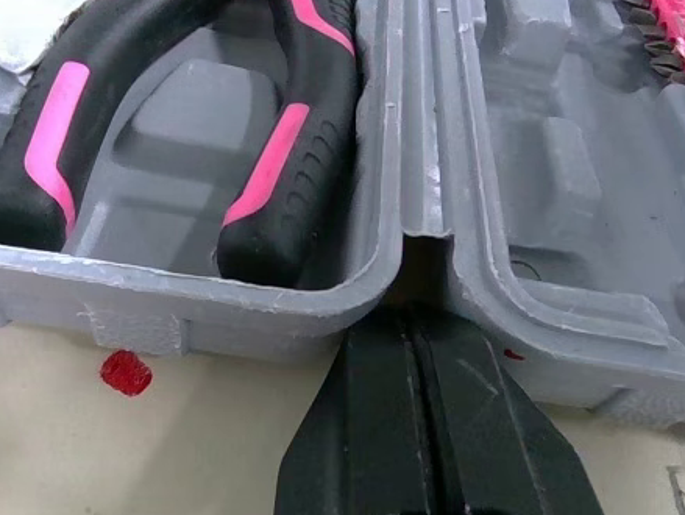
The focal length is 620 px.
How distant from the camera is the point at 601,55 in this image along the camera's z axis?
0.531 ft

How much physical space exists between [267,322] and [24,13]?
0.076 meters

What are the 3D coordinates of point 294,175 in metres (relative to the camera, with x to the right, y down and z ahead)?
(-0.007, -0.012, 0.091)

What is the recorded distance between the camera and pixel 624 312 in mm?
88

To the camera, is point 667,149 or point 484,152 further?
point 667,149

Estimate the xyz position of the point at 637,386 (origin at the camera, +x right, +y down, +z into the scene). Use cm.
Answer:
(4.2, 1.8, 8.7)

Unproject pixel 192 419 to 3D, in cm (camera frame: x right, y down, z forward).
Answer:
(-2.1, 2.3, 8.7)

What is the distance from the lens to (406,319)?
3.31 inches

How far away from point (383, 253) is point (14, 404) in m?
0.054

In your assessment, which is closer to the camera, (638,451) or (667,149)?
(638,451)

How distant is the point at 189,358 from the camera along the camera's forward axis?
0.092 meters

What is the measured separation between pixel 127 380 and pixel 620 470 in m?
0.076

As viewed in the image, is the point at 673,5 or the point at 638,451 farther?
the point at 673,5

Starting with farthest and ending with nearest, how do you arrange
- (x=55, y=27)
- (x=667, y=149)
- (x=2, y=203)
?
(x=667, y=149) > (x=55, y=27) > (x=2, y=203)

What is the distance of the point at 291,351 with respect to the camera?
87 millimetres

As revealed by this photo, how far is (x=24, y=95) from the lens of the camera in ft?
0.313

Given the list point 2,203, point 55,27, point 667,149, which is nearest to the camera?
point 2,203

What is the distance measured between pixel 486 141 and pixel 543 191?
0.90 inches

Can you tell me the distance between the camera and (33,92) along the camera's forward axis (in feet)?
0.306

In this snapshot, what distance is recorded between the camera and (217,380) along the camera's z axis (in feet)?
0.297

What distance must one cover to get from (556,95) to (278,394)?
4.03 inches

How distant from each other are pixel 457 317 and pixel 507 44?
84mm

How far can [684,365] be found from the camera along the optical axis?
3.34 inches
